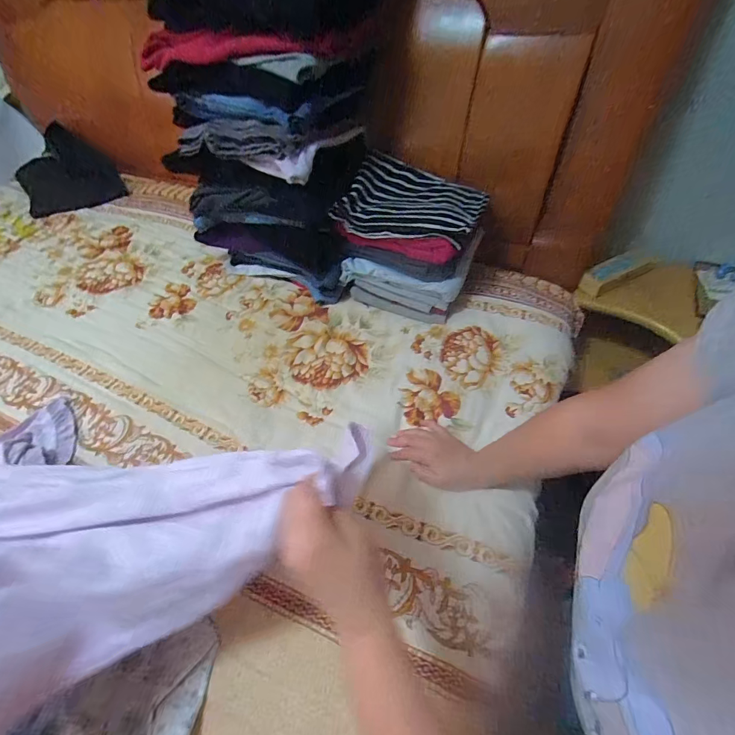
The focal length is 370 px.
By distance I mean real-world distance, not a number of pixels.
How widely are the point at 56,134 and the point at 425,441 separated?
4.527 ft

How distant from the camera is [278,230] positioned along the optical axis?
0.781 meters

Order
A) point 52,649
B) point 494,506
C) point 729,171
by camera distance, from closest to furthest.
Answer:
point 52,649, point 494,506, point 729,171

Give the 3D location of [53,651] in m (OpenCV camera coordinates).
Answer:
(-0.250, 0.226, 0.297)

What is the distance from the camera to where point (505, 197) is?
0.753 m

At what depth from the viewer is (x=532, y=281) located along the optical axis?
0.849 meters

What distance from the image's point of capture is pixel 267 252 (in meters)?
0.839

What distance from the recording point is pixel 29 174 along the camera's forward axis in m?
1.069

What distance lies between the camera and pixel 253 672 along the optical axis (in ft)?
1.394

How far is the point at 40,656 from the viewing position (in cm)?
29.0

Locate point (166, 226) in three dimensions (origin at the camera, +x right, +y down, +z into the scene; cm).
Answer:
(-54.8, -38.5, 101.6)

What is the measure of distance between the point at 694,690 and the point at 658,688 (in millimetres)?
25

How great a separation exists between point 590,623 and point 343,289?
68.0cm

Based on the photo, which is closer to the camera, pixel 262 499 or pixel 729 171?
pixel 262 499

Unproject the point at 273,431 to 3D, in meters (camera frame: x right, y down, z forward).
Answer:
(-0.160, 0.109, 0.634)

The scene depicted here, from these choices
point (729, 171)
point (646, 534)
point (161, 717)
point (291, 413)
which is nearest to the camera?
point (646, 534)

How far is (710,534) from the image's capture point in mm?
215

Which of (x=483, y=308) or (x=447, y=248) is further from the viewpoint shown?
(x=483, y=308)

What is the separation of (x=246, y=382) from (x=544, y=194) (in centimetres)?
71.0

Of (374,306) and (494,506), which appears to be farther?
(374,306)

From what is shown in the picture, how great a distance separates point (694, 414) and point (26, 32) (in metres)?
1.673

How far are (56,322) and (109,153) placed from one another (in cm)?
82.5

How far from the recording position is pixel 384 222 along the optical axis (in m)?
0.685
